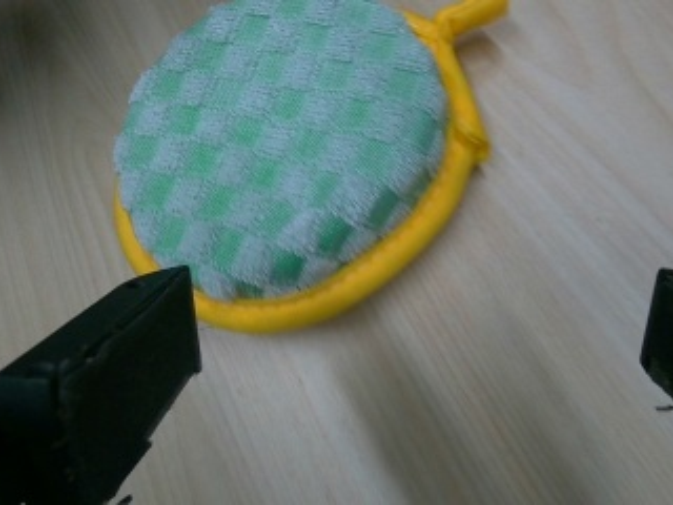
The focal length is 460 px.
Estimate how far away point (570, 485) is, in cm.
12.5
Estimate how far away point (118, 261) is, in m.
0.170
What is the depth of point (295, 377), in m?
0.147
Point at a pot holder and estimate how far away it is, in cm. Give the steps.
Position in the image: (301, 146)
Endpoints: (116, 166), (474, 166)
Size in the image = 474 - 116 = 358 px
Physical size: about 11.8 cm
Distance = focal length * physical size / size in the image = 460 * 11.8 / 358 = 15.2 cm
